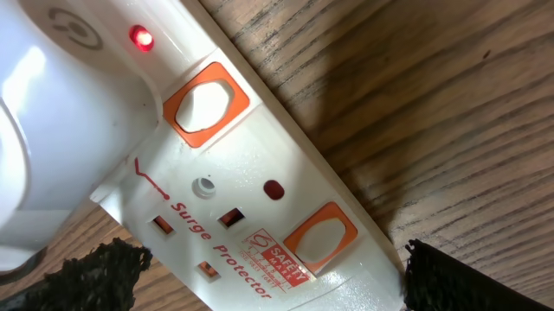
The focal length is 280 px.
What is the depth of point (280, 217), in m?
0.086
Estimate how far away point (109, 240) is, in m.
0.134
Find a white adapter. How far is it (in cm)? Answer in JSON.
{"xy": [52, 130], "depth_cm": 4.8}
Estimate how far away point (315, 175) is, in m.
0.085
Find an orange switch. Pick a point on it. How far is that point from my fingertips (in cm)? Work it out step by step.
Where the fingertips would meet: pixel (274, 257), depth ≈ 9.5 cm
Orange switch: pixel (206, 103), depth ≈ 7.7 cm
Forward = object depth − fingertip depth = 7.7 − 9.5 = -1.8 cm
Right of the fingertips ≈ -1.9 cm
Down from the fingertips ≈ -4.9 cm
Straight-line distance = √(forward² + right² + down²) = √((-1.8)² + (-1.9)² + (-4.9)²) = 5.6 cm
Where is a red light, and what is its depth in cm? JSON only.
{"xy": [141, 38], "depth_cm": 7.2}
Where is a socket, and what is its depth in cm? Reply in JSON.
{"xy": [259, 199], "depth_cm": 8.5}
